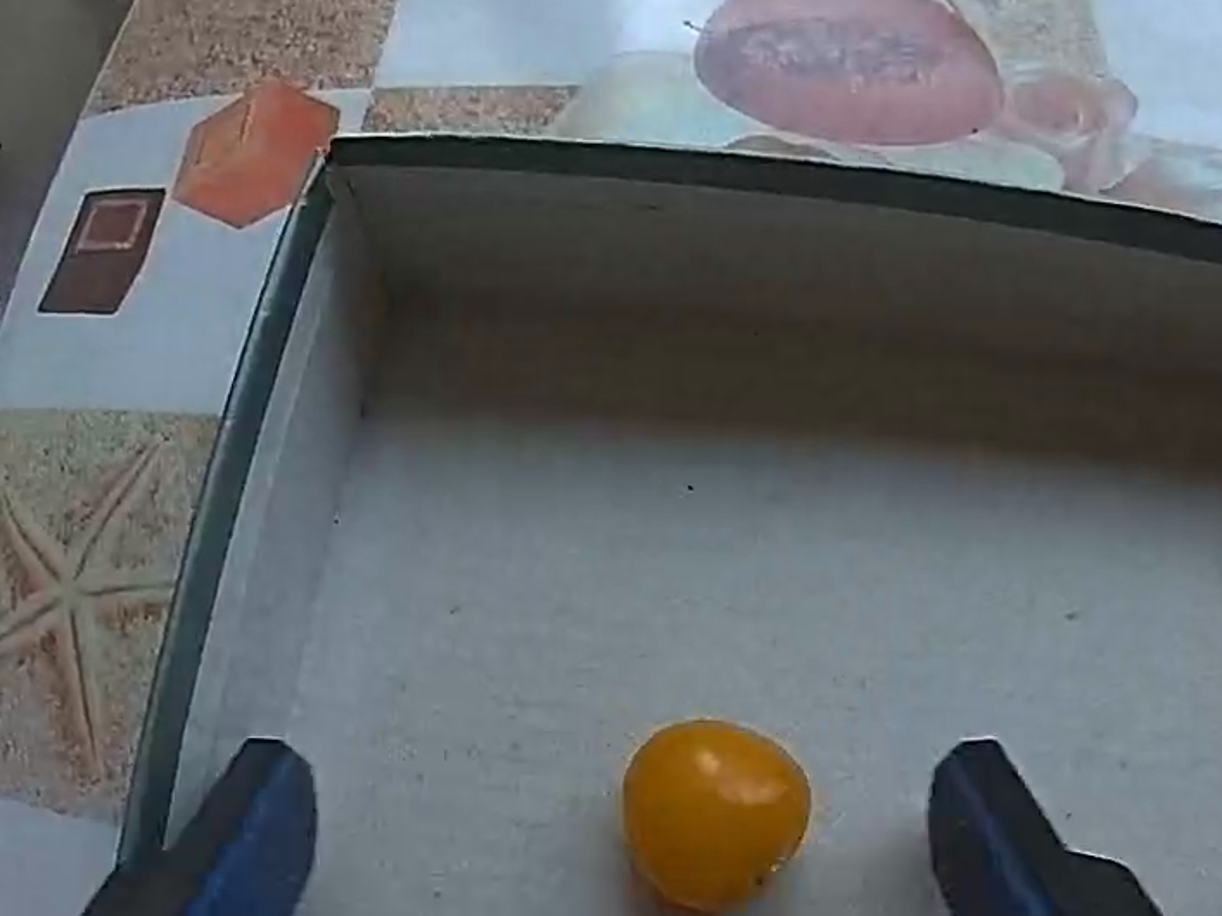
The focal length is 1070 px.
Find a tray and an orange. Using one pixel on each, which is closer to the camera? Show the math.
Tray: at (595, 445), depth ≈ 14.8 cm
Orange: at (711, 795), depth ≈ 11.3 cm
Depths: 11.3 < 14.8
Closer to the camera: orange
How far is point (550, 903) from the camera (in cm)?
12.6
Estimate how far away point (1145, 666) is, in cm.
13.2
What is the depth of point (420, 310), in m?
0.153
